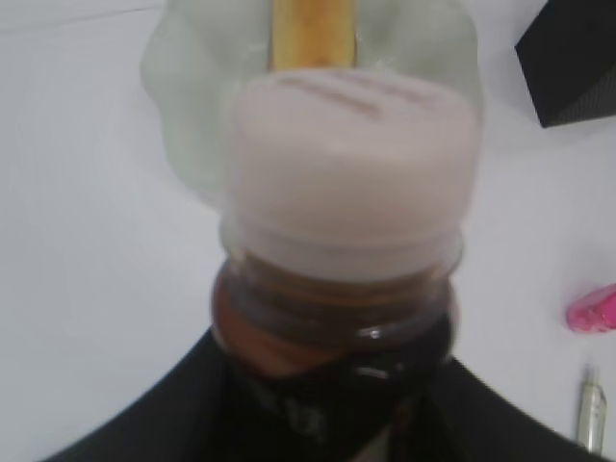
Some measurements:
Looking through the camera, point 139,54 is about 36.0 cm away.
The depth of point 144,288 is 31.6 cm.
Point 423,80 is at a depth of 33.9 cm.
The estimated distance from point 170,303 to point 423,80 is 23.4 cm.
